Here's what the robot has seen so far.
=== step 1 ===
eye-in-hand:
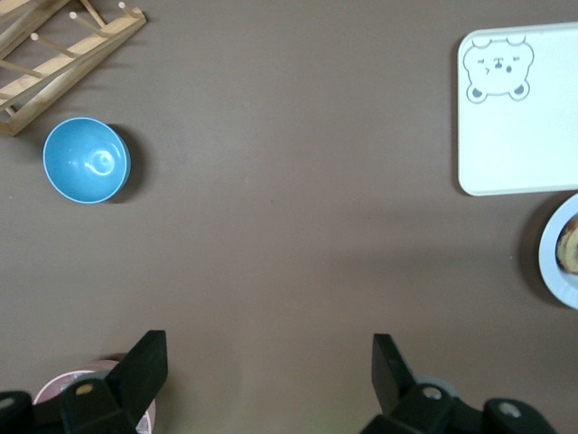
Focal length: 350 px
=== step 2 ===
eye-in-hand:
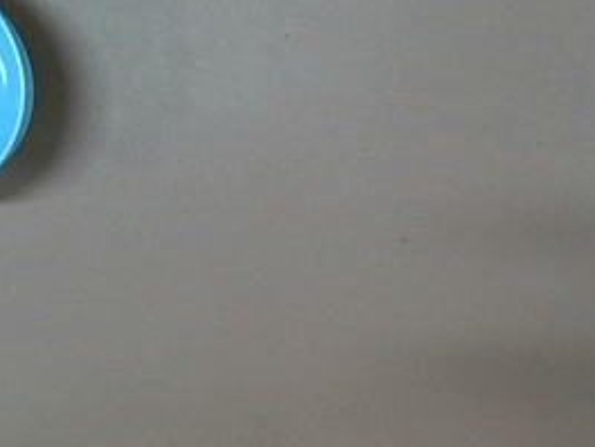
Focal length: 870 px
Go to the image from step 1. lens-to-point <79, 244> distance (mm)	620
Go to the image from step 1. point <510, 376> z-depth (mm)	650
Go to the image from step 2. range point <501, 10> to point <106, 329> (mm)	326
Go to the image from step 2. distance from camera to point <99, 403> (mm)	597
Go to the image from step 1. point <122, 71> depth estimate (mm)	580
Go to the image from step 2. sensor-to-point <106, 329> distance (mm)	590
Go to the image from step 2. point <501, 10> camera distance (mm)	538
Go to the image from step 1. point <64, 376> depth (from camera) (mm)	569
